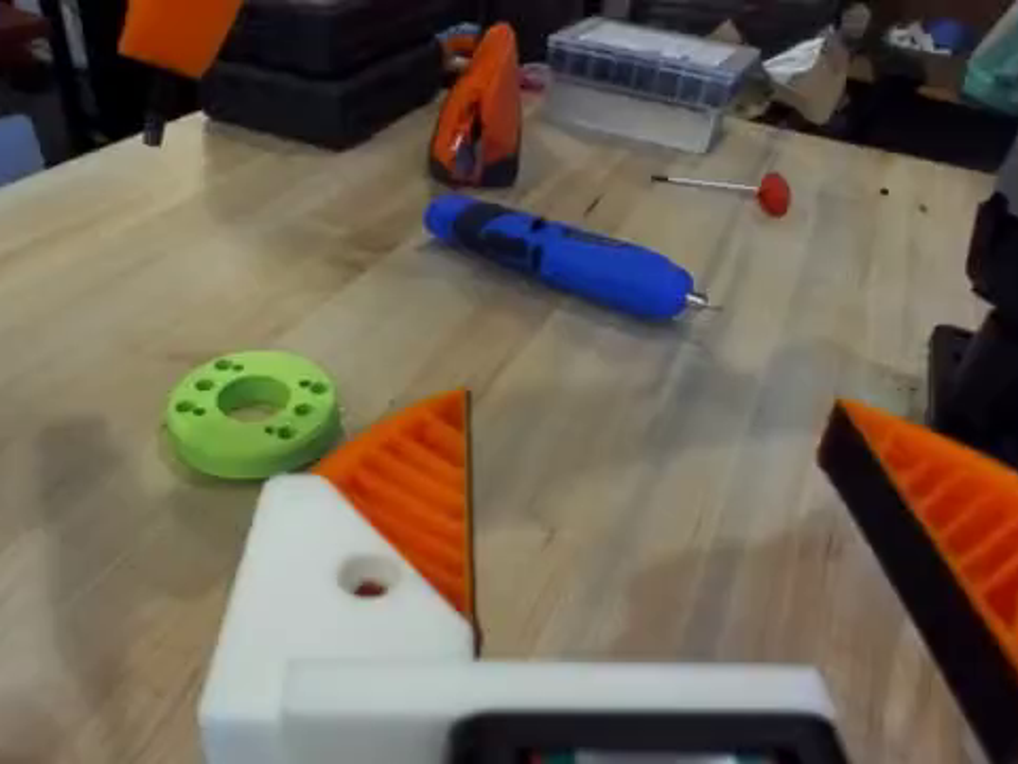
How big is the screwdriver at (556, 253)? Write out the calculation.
True span: about 22.0 cm
Opposite edges: (426, 210), (710, 305)
Span in the image = sqrt((710 - 426)^2 + (305 - 210)^2) = 299 px
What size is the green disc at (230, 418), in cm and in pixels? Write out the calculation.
True span: about 8.5 cm
Opposite edges: (166, 426), (337, 405)
Span in the image = sqrt((337 - 166)^2 + (426 - 405)^2) = 172 px
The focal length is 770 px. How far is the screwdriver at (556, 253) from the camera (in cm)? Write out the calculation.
Distance from the camera = focal length * true span / span in the image = 770 * 22.0 / 299 = 56.7 cm
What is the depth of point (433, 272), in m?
0.569
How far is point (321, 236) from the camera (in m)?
0.601
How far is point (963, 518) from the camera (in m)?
0.164
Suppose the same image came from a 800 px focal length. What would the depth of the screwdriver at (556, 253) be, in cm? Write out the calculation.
Distance from the camera = focal length * true span / span in the image = 800 * 22.0 / 299 = 58.9 cm
